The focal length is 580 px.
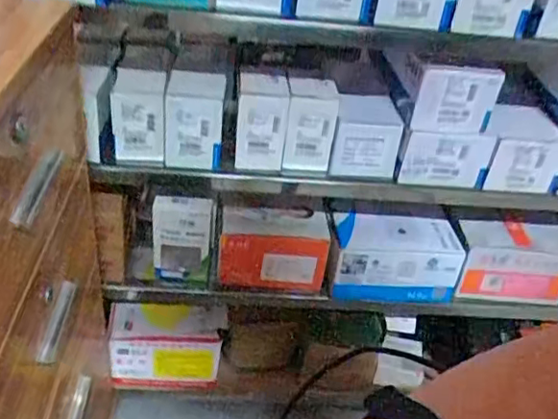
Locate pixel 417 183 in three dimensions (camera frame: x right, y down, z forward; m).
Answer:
(0.188, -0.036, 0.800)

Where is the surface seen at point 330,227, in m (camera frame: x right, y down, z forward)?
(0.081, 0.028, 0.908)

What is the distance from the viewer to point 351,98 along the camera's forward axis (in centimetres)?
81.4

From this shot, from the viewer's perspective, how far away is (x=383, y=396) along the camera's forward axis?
0.986 ft

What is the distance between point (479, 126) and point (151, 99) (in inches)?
16.53

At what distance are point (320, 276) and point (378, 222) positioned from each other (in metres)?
0.129

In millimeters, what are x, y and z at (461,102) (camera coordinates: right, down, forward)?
(228, -134, 736)

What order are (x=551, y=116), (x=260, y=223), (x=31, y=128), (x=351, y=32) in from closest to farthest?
(x=31, y=128), (x=351, y=32), (x=551, y=116), (x=260, y=223)

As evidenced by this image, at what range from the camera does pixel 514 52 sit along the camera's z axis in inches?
28.59

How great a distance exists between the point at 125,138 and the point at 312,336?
1.579 ft

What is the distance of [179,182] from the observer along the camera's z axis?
0.808 m

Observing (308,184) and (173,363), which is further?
(173,363)

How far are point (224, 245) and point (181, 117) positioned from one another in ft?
0.718

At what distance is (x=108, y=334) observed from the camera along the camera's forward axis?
0.938 m

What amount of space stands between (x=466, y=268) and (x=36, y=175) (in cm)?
63.4

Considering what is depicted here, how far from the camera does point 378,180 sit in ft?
2.623

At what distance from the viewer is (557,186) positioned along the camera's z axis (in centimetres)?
79.9

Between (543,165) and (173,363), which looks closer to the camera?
(543,165)

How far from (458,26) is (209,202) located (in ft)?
1.327

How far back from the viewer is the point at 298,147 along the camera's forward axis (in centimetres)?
77.3

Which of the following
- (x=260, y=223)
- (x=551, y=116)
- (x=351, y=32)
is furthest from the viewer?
(x=260, y=223)

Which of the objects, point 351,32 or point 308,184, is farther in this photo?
point 308,184

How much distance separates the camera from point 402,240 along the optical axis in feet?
2.921
